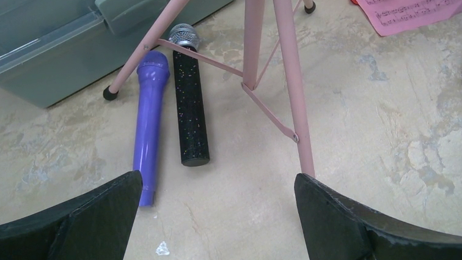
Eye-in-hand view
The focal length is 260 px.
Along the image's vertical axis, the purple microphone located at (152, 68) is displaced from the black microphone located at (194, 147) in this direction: up.
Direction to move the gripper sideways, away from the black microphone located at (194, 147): right.
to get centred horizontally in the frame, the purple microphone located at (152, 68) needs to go right.
